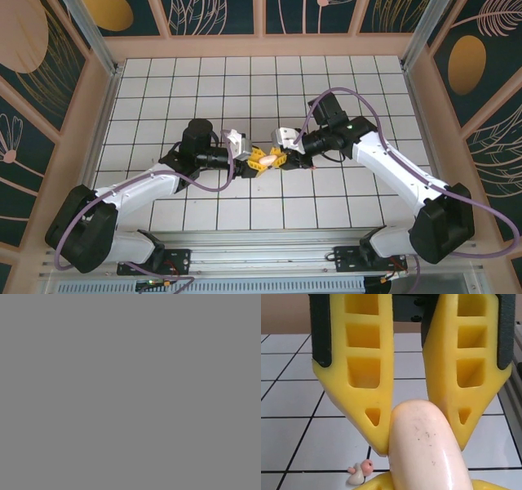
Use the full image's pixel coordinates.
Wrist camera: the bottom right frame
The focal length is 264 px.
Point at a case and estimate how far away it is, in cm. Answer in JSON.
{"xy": [431, 462], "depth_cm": 7.3}
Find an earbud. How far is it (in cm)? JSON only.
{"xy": [358, 471], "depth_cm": 32.7}
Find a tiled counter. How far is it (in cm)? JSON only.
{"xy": [271, 388], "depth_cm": 46.5}
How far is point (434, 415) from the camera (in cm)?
8.6
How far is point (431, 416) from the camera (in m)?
0.09
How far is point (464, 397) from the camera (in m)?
0.09
